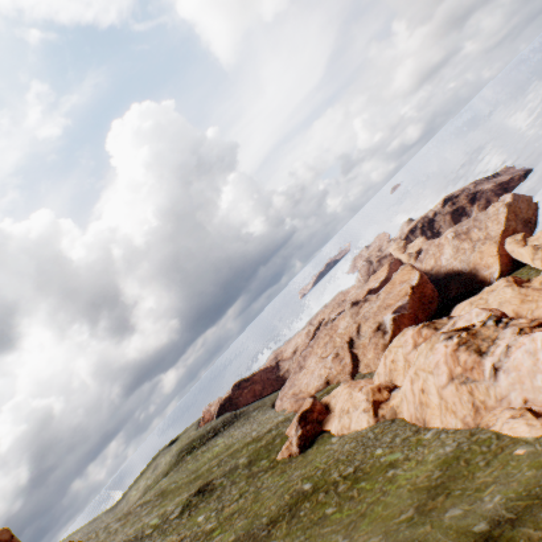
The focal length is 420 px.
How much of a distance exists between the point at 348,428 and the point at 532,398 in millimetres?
23036

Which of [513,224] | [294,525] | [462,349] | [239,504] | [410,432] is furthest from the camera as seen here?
[513,224]

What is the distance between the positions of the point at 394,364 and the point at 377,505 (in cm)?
2632

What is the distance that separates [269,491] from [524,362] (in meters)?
27.4

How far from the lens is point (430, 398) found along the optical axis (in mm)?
39879

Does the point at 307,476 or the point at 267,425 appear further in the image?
the point at 267,425

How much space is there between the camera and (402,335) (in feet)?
189

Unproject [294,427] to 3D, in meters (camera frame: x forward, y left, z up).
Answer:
(58.42, -2.61, -20.43)

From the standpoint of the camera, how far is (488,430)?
110 feet

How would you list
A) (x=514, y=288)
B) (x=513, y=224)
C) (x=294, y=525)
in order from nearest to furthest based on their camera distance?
(x=294, y=525) < (x=514, y=288) < (x=513, y=224)

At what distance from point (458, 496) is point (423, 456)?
8.66 m

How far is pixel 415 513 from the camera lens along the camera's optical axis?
87.4 ft

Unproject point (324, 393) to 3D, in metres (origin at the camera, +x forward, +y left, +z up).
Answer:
(73.65, -8.33, -20.00)

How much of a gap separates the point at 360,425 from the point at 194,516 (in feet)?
68.3

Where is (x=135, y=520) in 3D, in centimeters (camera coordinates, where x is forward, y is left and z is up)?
(5890, 1885, -3379)

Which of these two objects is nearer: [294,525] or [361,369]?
[294,525]

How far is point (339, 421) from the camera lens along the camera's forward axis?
2124 inches

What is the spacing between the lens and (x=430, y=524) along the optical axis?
24.0 metres

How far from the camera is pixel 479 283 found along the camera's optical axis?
3261 inches

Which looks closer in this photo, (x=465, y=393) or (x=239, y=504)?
(x=465, y=393)

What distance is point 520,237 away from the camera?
3073 inches

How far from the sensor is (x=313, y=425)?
59.4m

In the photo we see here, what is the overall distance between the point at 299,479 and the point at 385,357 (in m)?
20.9
